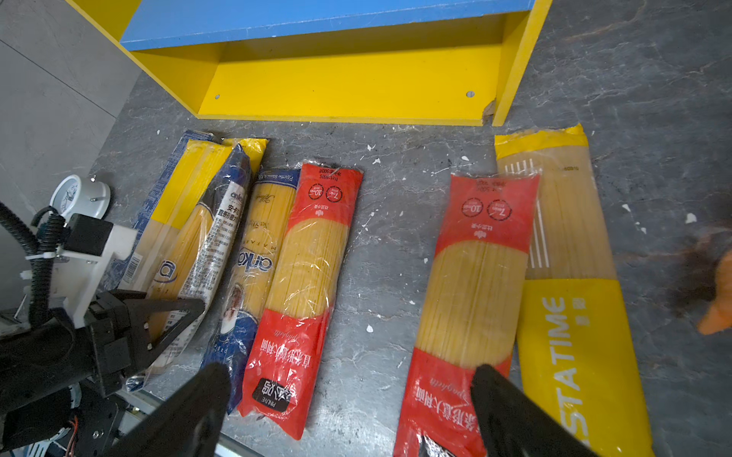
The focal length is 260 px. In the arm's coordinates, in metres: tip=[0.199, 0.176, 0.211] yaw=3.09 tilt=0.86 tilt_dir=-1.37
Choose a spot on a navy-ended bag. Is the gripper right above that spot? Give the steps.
Navy-ended bag: pixel (224, 221)
Spot straight below the gripper: (398, 344)
Offset right in the image ~ -0.202 m
Offset up in the image ~ 0.136 m
Image right, in the arm's axes = (cos(yaw), sin(yaw)) = (cos(3.09), sin(3.09)) = (-0.999, 0.052)
Image up, in the arm's axes = (-sin(yaw), cos(yaw)) = (-0.052, -0.999)
Move = offset right * image right + offset up * image up = -0.202 * (-0.999, 0.052) + 0.136 * (-0.052, -0.999) = (0.195, -0.146) m
Target = tip + move = (0.199, 0.176) + (0.195, -0.146) = (0.394, 0.030) m
Distance to move = sqrt(0.195**2 + (-0.146)**2) = 0.244 m
Lined up (within 0.02 m)? 0.244 >= 0.02, so no
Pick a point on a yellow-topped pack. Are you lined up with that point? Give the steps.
Yellow-topped pack: pixel (186, 178)
Spot straight below the gripper: (398, 344)
Offset right in the image ~ -0.276 m
Offset up in the image ~ 0.204 m
Image right, in the arm's axes = (cos(yaw), sin(yaw)) = (cos(3.09), sin(3.09)) = (-0.999, 0.052)
Image up, in the arm's axes = (-sin(yaw), cos(yaw)) = (-0.052, -0.999)
Move = offset right * image right + offset up * image up = -0.276 * (-0.999, 0.052) + 0.204 * (-0.052, -0.999) = (0.265, -0.218) m
Target = tip + move = (0.199, 0.176) + (0.265, -0.218) = (0.464, -0.042) m
Distance to move = sqrt(0.265**2 + (-0.218)**2) = 0.343 m
Lined up (within 0.02 m)? 0.343 >= 0.02, so no
